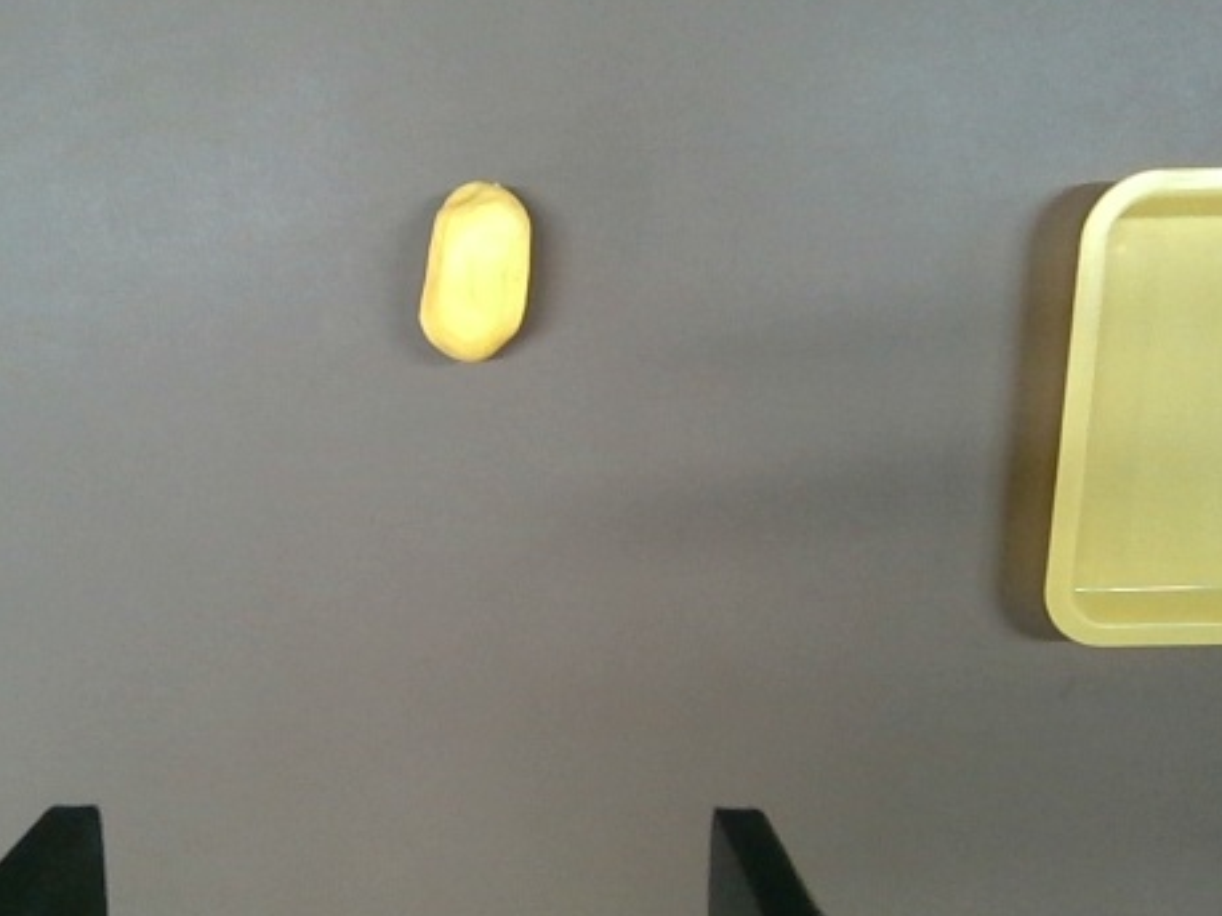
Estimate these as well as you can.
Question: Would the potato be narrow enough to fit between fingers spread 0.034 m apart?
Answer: Nope

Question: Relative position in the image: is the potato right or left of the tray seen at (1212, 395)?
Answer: Left

